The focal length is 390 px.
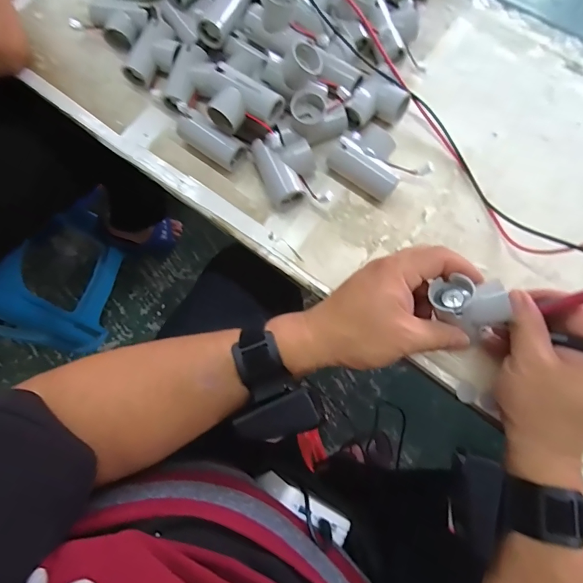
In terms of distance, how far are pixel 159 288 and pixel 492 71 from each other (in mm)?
992

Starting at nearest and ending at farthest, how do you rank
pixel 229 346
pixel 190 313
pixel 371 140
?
1. pixel 229 346
2. pixel 371 140
3. pixel 190 313

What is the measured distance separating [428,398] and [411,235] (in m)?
0.77

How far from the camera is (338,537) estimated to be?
0.35 meters

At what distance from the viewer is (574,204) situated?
1.344 feet

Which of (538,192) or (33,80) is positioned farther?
(33,80)

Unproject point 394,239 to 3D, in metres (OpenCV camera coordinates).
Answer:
(0.105, -0.053, 0.401)

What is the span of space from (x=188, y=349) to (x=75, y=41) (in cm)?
43.6

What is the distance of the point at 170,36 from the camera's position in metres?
0.45

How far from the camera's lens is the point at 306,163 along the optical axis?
409 millimetres

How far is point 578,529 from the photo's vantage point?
0.28 metres

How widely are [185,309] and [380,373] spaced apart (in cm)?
68.4

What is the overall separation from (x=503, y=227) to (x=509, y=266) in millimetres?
41

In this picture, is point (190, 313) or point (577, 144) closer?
point (577, 144)

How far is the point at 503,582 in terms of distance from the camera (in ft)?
0.94

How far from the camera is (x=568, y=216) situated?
40.6 centimetres

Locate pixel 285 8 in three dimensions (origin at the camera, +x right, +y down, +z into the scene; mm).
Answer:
(-6, -291, 389)

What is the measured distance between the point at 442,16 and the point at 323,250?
1.142ft

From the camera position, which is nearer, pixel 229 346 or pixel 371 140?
pixel 229 346

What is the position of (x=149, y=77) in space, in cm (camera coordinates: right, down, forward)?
(-16.5, -24.7, 44.0)

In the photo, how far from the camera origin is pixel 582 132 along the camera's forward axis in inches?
16.76

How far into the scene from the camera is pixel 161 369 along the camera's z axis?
1.012ft

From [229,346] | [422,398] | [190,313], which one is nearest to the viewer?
[229,346]
